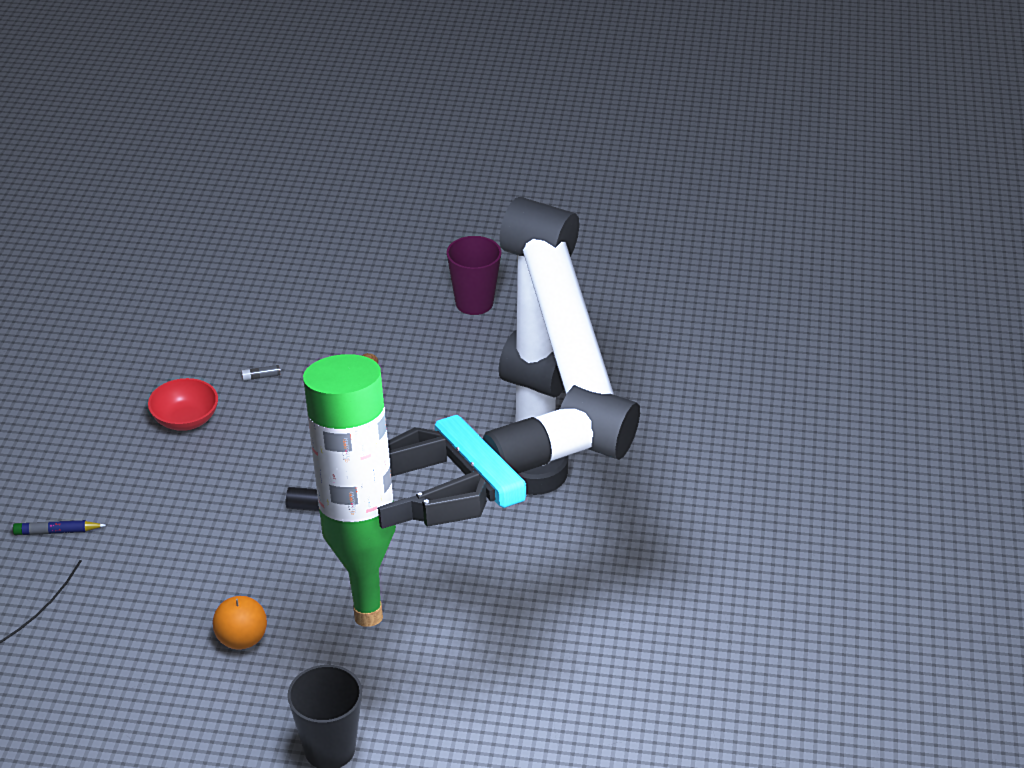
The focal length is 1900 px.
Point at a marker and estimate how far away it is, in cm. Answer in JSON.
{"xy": [54, 527], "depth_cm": 231.6}
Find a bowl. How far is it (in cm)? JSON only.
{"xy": [183, 403], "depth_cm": 250.2}
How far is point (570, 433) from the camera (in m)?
2.01
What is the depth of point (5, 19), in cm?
325.8
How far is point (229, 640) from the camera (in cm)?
215.6
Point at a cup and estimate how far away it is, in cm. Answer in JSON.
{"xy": [326, 714], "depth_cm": 208.2}
